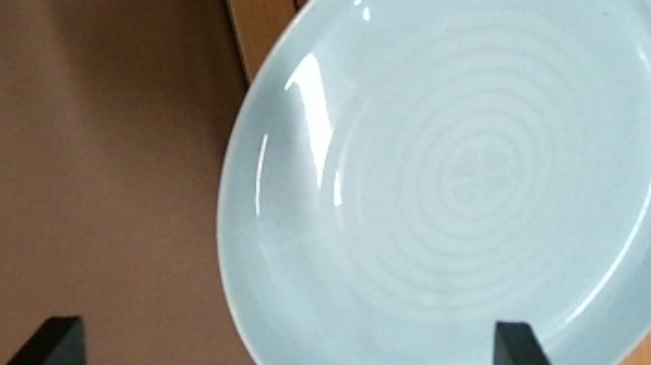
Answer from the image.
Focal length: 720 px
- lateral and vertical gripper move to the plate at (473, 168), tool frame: right 5.4 centimetres, up 2.3 centimetres
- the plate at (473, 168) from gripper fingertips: 9.4 centimetres
